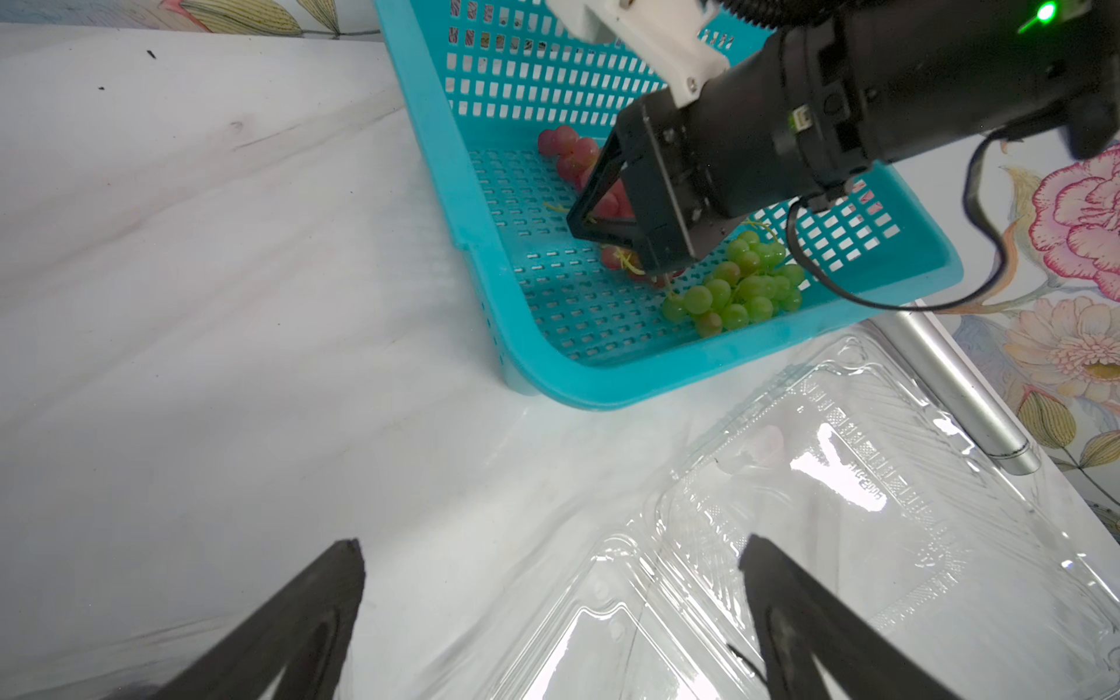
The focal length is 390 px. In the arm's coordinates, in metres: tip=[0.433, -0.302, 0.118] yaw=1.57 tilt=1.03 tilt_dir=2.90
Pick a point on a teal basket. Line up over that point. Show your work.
Teal basket: at (499, 79)
Where the gripper would land: (472, 572)
Error right in the image ~ -0.018 m, after correcting for the viewing angle (in raw pixels, the point is right of the landing spot)
Error up in the image ~ 0.280 m
Image right, in the arm's axes = (cos(yaw), sin(yaw)) = (cos(1.57), sin(1.57)) = (0.001, 1.000)
Image up, in the arm's axes = (-sin(yaw), cos(yaw)) = (-1.000, 0.001)
Move = error right * image right + error up * image up = -0.018 * (0.001, 1.000) + 0.280 * (-1.000, 0.001) = (-0.280, -0.018) m
Target = tip + move = (0.433, -0.302) + (-0.280, -0.018) = (0.153, -0.320) m
Distance to move = sqrt((-0.280)**2 + (-0.018)**2) = 0.281 m
Lined up before the move (within 0.02 m)? 0.281 >= 0.02, so no
